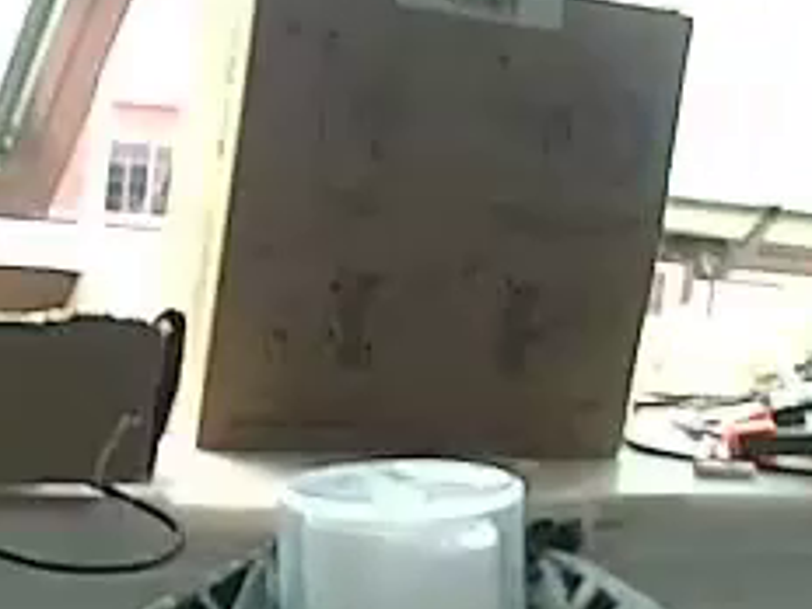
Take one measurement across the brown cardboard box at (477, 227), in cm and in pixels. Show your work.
Physical size ≈ 18.7 cm
Edges: (178, 182), (656, 254)
Apparent size = sqrt((656 - 178)^2 + (254 - 182)^2) = 483 px
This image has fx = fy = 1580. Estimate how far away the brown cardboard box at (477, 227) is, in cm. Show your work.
Distance = focal length * physical size / apparent size = 1580 * 18.7 / 483 = 61.2 cm
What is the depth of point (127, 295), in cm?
48.1
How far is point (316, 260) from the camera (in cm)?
55.4
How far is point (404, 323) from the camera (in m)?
0.573
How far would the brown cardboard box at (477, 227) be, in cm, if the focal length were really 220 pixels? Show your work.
Distance = focal length * physical size / apparent size = 220 * 18.7 / 483 = 8.5 cm
